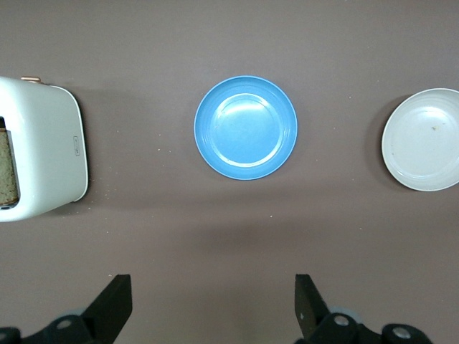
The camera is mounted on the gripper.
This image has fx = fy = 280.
Operator: how far left or right do the fingers have to go to be in line with the blue plate @ [246, 127]
Robot: I'd say 0.038 m to the right.
Operator: How far must I push the gripper forward so the fingertips line up with the blue plate @ [246, 127]?
Robot: The blue plate @ [246, 127]: 0.397 m.
Operator: Would the jaws have to travel up or down in the wrist-cam image to be aimed directly at the blue plate @ [246, 127]?
Robot: That's a move up.
